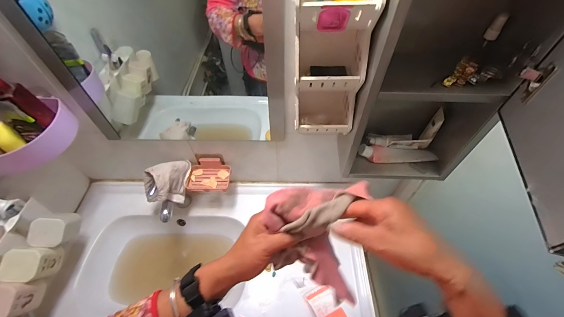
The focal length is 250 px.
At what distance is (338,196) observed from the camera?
1.068 ft

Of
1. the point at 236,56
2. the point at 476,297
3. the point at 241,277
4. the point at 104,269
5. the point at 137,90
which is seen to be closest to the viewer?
the point at 476,297

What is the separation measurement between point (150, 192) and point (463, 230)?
772mm

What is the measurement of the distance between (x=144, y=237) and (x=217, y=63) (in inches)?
62.23

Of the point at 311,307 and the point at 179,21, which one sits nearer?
the point at 311,307

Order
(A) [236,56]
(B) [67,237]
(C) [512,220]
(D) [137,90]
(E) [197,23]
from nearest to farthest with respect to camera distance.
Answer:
1. (C) [512,220]
2. (B) [67,237]
3. (D) [137,90]
4. (A) [236,56]
5. (E) [197,23]

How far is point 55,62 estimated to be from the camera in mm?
526

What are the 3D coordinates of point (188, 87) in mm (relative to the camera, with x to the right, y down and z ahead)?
(-623, -469, 1679)

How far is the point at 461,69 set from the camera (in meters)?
0.440

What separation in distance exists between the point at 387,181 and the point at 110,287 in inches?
36.06

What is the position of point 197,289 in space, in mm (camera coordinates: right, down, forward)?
(-112, 172, 333)

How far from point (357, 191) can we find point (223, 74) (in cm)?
207.1

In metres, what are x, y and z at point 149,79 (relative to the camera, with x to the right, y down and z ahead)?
(-0.524, -0.313, 1.000)

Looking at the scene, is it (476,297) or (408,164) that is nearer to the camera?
(476,297)

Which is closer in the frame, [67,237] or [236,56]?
[67,237]

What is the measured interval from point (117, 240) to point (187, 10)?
4.657 feet

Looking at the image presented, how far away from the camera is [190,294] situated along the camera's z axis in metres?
0.331

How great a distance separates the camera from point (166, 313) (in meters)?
0.325

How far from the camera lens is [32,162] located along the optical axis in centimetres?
56.5

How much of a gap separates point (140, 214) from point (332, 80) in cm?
71.3

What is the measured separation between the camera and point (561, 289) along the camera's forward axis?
0.420m

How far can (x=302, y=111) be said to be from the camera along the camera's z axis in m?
0.580

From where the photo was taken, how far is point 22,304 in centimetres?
50.5
